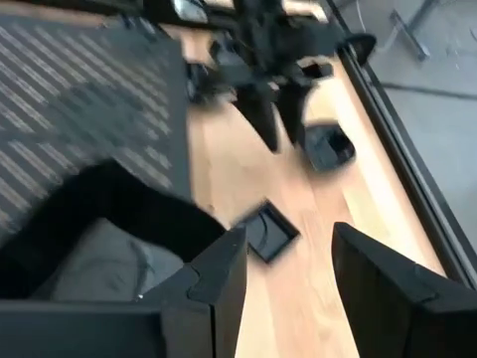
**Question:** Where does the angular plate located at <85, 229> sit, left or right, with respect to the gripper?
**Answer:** Left, I think.

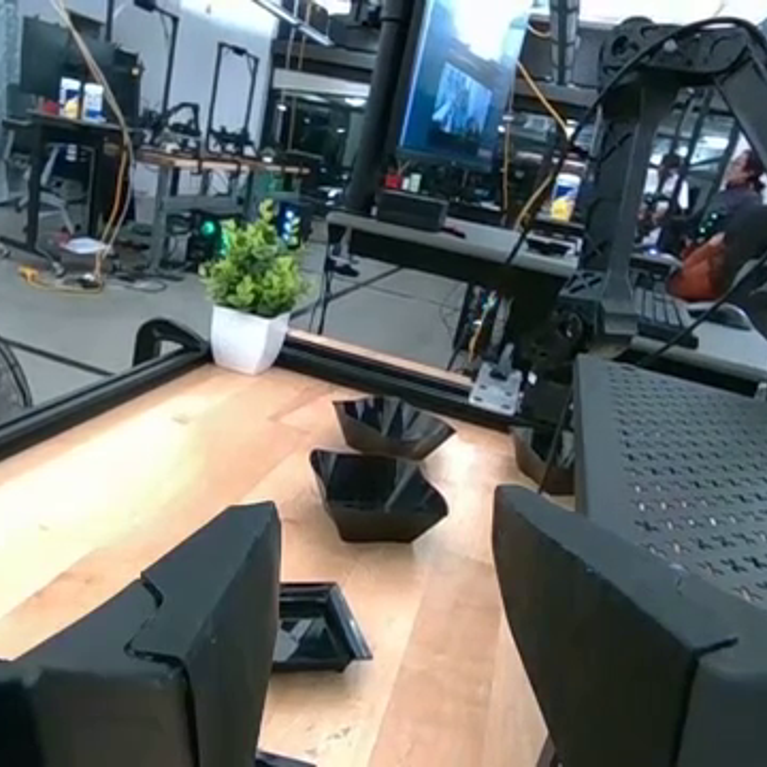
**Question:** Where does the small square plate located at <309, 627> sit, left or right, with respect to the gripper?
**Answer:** Left, I think.

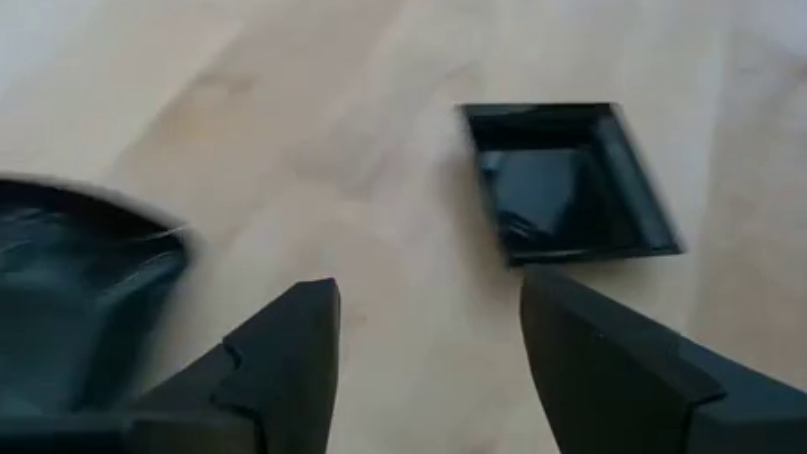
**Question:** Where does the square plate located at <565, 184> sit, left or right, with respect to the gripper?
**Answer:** Right, I think.

